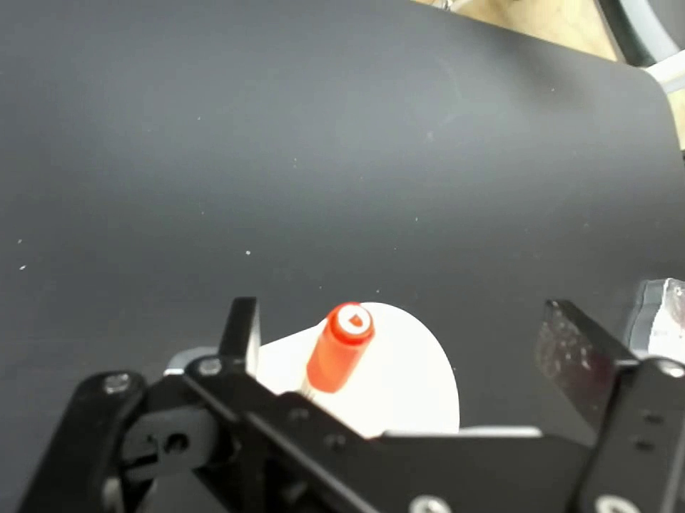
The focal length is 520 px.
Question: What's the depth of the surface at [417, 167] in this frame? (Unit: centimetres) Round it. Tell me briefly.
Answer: The surface at [417, 167] sits about 41 cm away.

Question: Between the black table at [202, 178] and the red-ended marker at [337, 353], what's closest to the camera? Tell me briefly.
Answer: The red-ended marker is the nearer one.

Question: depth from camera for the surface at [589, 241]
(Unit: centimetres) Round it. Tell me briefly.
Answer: It's roughly 53 cm from the lens.

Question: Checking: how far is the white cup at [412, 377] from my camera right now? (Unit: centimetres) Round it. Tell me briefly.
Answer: Roughly 23 cm from the viewpoint.

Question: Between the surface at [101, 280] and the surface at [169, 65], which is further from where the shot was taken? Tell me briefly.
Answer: I think the surface at [169, 65].

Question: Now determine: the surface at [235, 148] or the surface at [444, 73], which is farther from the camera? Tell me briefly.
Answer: Looks like the surface at [444, 73].

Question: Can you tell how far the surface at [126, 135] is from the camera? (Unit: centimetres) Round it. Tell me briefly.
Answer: I'd say 28 cm.

